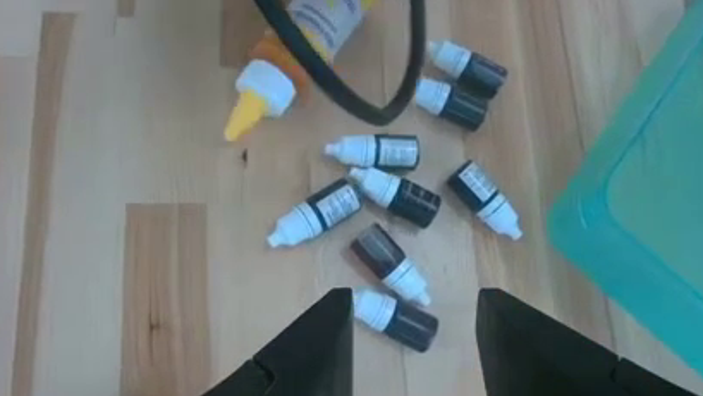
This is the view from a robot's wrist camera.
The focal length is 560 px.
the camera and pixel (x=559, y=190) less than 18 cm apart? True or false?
False.
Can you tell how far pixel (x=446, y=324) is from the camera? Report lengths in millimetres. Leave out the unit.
287
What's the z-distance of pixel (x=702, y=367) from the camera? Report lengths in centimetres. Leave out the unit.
30.0
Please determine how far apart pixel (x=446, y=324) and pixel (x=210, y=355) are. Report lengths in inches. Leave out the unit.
4.7
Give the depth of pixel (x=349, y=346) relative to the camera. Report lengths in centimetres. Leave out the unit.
9.1
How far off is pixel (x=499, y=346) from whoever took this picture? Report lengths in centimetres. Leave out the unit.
9.0
